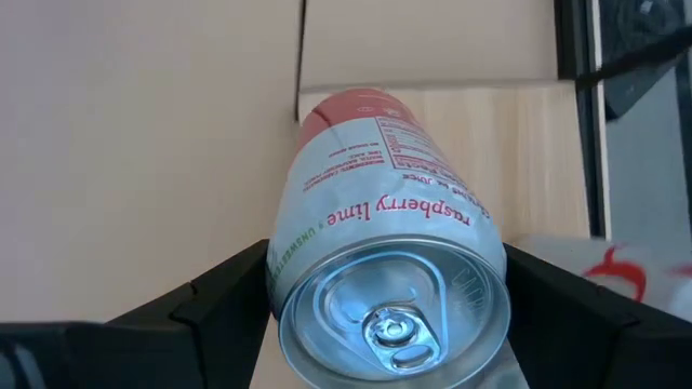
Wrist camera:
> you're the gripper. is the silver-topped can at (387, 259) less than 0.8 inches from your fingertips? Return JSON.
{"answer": false}
